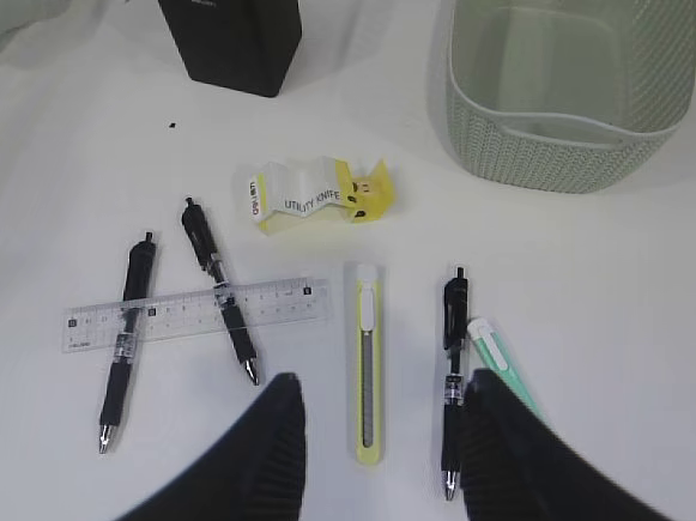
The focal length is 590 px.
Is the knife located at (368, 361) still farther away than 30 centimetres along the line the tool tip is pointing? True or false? False.
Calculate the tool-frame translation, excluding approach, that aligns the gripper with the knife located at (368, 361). Left 0.4 centimetres, then down 13.5 centimetres.
